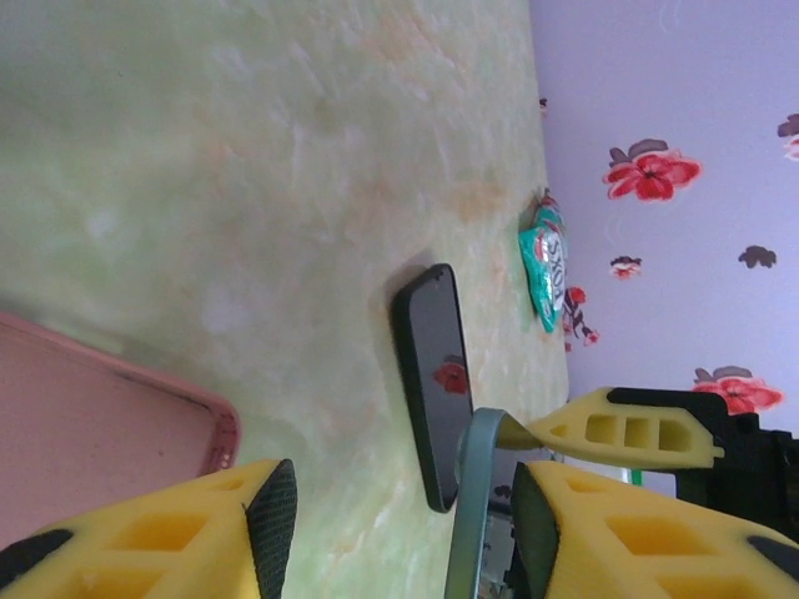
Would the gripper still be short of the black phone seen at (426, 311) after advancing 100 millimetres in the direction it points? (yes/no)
Yes.
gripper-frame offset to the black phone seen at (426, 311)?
Go 1.1 centimetres right, 7.3 centimetres down and 17.7 centimetres forward.
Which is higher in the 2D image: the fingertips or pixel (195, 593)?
The fingertips are higher in the 2D image.
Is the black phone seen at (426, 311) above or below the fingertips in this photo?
The black phone seen at (426, 311) appears above the fingertips in the photo.
